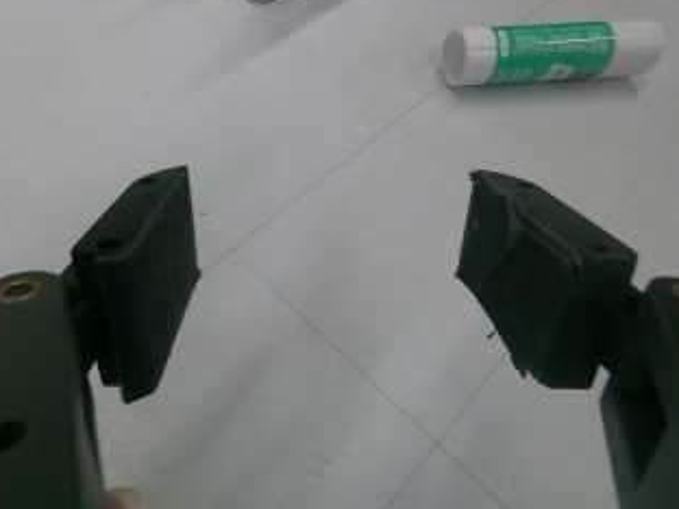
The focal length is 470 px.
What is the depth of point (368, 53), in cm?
23.0
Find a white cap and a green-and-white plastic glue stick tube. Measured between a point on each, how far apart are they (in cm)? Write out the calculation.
White cap: pixel (468, 51), depth ≈ 20.2 cm
Green-and-white plastic glue stick tube: pixel (577, 51), depth ≈ 20.7 cm
Gap in the image plane ≈ 5.0 cm
Depth gap = 20.7 - 20.2 = 0.5 cm
Straight-line distance = sqrt(gap in the image plane^2 + depth gap^2) = sqrt(5.0^2 + 0.5^2) = 5.0 cm
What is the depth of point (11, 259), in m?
0.163
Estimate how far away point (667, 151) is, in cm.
20.8
